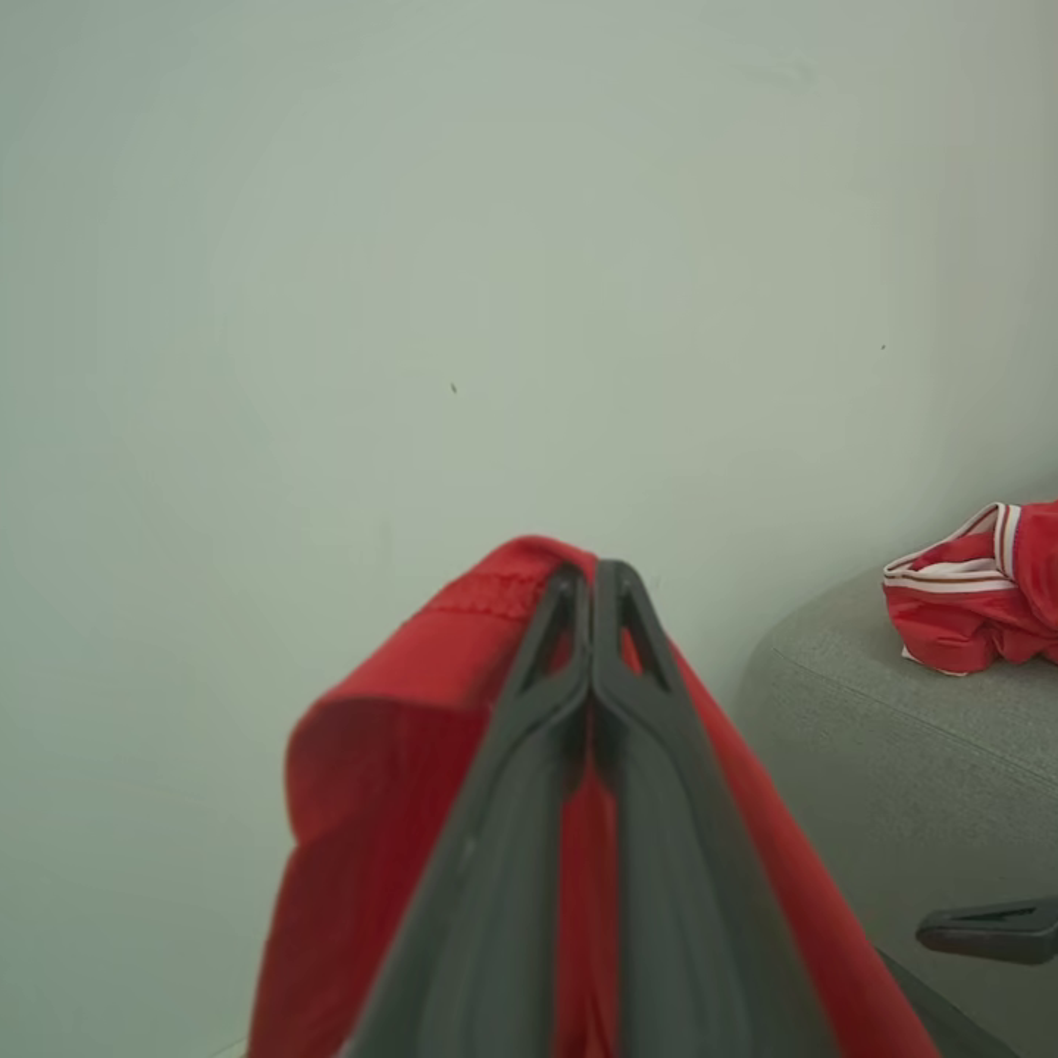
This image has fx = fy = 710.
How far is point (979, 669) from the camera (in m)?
0.543
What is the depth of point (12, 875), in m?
0.496
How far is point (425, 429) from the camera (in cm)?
59.6
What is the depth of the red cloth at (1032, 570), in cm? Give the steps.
True span ≈ 11.8 cm
Edge pixels: (1021, 506), (1049, 660)
Span in pixels = √((1049 - 1021)² + (660 - 506)²) = 157 px
Distance from the camera = focal length · true span / span in pixels = 710 · 11.8 / 157 = 53.4 cm
